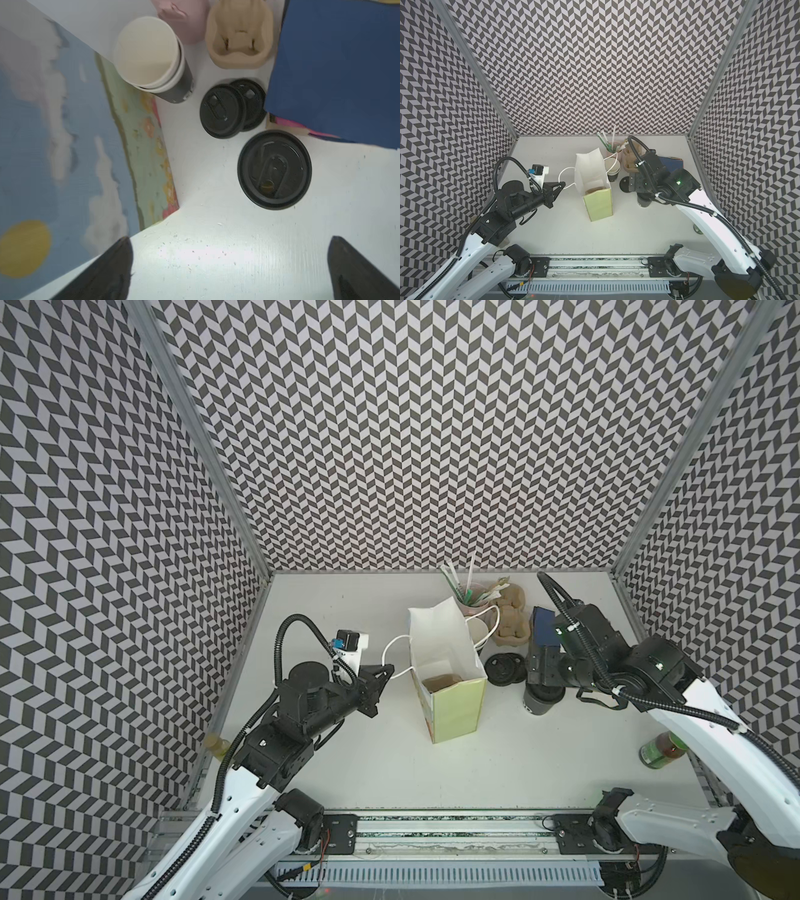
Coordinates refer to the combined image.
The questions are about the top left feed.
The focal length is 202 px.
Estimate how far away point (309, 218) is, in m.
0.333
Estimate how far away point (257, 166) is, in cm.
23.7
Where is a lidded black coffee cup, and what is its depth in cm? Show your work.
Pixel: (274, 170)
Opposite edges: (237, 171), (311, 168)
Size in pixels = sqrt((311 - 237)^2 + (171 - 168)^2) = 74 px
Actual size ≈ 8.4 cm
Distance from the camera = focal length * actual size / size in pixels = 202 * 8.4 / 74 = 22.9 cm
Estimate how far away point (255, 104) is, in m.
0.351
